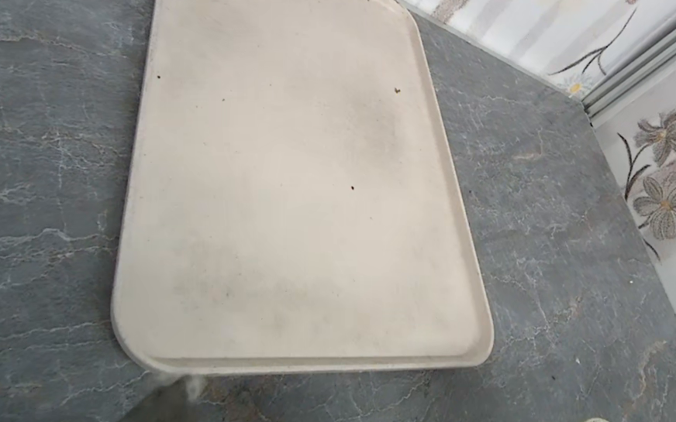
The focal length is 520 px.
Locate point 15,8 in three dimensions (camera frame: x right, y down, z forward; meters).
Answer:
(-0.181, -0.112, 0.330)

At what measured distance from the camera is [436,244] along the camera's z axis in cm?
43.9

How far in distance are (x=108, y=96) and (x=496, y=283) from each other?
1.086ft

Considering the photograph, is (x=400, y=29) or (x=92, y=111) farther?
(x=400, y=29)

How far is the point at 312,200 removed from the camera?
38.6 cm

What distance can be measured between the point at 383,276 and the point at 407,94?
0.650 ft

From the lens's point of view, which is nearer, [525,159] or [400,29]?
[400,29]

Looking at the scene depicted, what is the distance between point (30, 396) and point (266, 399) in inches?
4.13

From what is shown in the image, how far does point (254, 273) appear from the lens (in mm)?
336

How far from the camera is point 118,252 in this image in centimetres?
30.5

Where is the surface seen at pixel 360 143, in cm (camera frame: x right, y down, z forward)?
(2.2, -5.5, 44.2)

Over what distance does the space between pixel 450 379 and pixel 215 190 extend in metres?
0.20

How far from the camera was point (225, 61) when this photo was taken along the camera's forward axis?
39.6 centimetres

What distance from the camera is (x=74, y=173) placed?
1.015ft

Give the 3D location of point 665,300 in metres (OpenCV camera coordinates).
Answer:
(0.440, 0.115, 0.651)

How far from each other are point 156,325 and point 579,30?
0.72 meters

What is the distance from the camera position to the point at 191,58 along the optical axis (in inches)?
14.96

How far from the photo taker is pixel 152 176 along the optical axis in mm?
328

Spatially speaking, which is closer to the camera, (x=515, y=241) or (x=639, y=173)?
(x=515, y=241)

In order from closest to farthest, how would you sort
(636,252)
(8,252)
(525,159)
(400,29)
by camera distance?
(8,252)
(400,29)
(525,159)
(636,252)

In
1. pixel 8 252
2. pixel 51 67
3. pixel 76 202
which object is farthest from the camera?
pixel 51 67

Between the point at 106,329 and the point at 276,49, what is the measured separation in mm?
233

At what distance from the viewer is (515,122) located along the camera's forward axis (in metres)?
0.63
